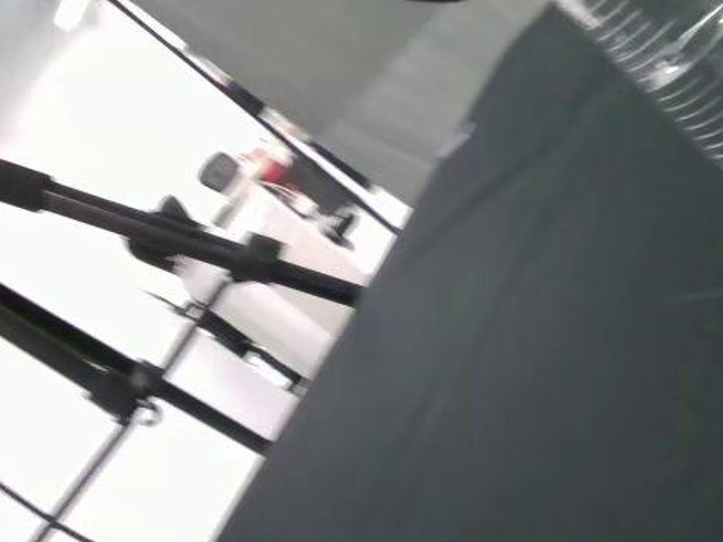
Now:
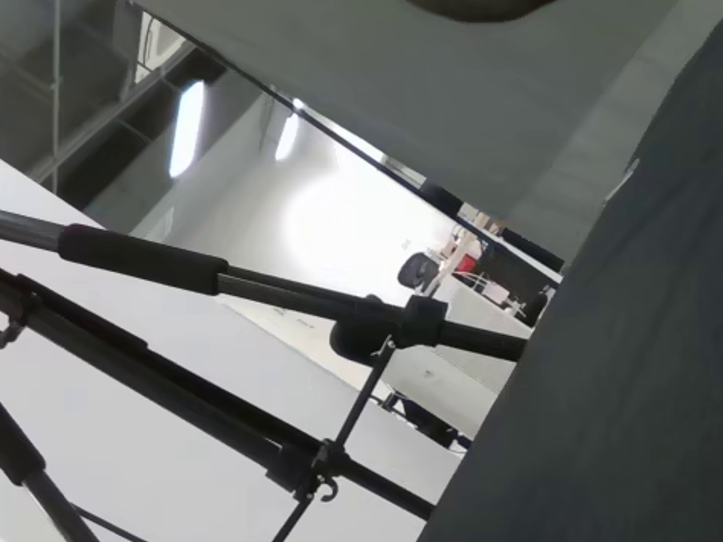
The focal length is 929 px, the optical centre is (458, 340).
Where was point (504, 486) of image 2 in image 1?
[346, 436]
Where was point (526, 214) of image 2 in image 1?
[343, 134]
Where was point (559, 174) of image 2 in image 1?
[376, 94]
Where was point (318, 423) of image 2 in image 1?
[108, 326]
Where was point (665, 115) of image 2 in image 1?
[498, 84]
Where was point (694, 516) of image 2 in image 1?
[534, 499]
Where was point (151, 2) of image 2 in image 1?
out of view
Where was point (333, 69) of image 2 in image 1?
out of view
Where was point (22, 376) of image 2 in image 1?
out of view
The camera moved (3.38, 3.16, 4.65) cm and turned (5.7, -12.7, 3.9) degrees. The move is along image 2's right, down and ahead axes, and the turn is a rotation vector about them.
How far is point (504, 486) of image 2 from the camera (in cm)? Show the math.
In image 1: (346, 436)
Lens distortion: small
Without the rotation = (346, 436) rotated by (-5.7, 12.7, -3.9) degrees = (563, 531)
Parallax in x = 563 − 504 = 59 px
Pixels from centre = 563 − 458 = 105 px
Depth = (focal length × move right − pixels from centre × move ahead) / parallax = (929 × 3.38 − 105 × 4.65) / 59 = (3140.02 − 488.25) / 59 = 2651.77 / 59 = 44.9 cm
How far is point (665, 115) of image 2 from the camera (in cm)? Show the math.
In image 1: (498, 84)
Lens distortion: small
Without the rotation = (498, 84) rotated by (-5.7, 12.7, -3.9) degrees = (692, 166)
Parallax in y = 166 − 115 = 51 px
Pixels from centre = 166 − 340 = -174 px
Depth = (focal length × move down − pixels from centre × move ahead) / parallax = (929 × 3.16 − (-174) × 4.65) / 51 = (2935.64 − (-809.1)) / 51 = 3744.74 / 51 = 73.4 cm
